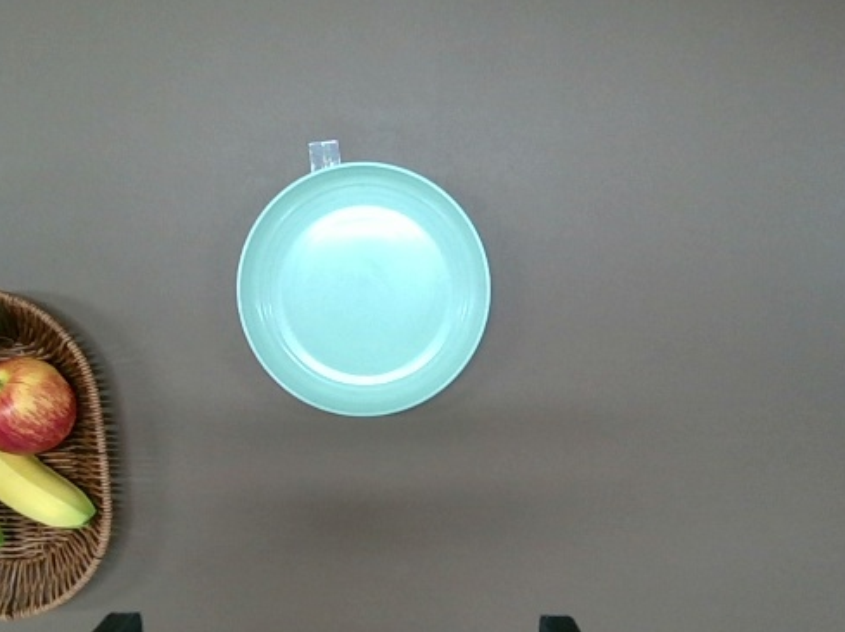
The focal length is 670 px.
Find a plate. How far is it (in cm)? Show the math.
Location: (363, 266)
Opposite edges: (237, 289), (489, 289)
Span in the image = 489 − 237 = 252 px
True span ≈ 19.7 cm
Depth = focal length × true span / span in the image = 670 × 19.7 / 252 = 52.4 cm
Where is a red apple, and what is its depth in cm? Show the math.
Location: (21, 403)
Opposite edges: (18, 358), (18, 453)
Span in the image = 453 − 358 = 95 px
True span ≈ 7.3 cm
Depth = focal length × true span / span in the image = 670 × 7.3 / 95 = 51.5 cm
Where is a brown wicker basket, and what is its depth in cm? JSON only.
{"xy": [40, 567], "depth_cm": 57.1}
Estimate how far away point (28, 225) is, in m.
0.542
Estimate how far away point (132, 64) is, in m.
0.523
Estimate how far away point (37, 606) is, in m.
0.559
